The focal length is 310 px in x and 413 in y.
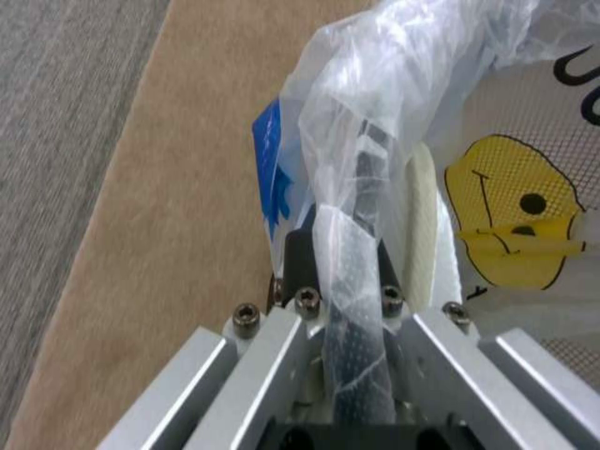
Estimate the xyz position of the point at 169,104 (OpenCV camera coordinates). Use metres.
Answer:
(-0.207, -0.147, 0.482)

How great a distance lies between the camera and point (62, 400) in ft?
1.089

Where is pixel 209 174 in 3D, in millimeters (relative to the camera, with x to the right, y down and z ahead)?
(-134, -60, 453)

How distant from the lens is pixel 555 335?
20.0 cm

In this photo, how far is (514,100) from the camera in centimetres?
17.3

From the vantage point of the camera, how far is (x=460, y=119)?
192 mm

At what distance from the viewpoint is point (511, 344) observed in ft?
0.254

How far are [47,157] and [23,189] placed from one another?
4.5 cm

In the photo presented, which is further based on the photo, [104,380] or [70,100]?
[70,100]

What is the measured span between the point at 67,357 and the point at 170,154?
23.5cm

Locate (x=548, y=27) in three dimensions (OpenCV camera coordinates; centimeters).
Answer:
(11.8, -7.1, 14.2)

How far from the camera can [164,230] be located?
41.6 cm

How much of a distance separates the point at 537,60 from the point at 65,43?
0.637 m

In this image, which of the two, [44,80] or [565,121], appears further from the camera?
[44,80]

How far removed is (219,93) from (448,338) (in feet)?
1.621

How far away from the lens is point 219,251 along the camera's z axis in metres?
0.418

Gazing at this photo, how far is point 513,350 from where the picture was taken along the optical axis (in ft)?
0.248

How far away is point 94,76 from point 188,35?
16.0 cm

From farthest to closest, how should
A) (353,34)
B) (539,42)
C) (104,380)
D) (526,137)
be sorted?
(104,380)
(526,137)
(539,42)
(353,34)

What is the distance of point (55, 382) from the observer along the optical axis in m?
0.336

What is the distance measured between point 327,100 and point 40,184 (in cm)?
47.6

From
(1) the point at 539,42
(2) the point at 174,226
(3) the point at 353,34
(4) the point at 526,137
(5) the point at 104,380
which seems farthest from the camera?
(2) the point at 174,226
